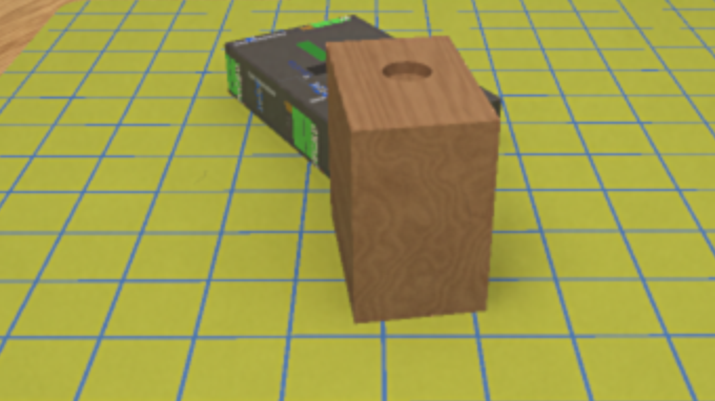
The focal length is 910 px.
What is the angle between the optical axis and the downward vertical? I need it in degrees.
58°
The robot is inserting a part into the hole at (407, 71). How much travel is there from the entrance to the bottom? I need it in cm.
0.4 centimeters
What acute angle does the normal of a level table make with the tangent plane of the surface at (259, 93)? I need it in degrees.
0°
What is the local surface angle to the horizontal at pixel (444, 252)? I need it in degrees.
90°
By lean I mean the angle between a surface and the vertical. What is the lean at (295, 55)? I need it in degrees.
90°
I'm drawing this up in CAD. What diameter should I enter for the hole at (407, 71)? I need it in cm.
1.5 centimeters
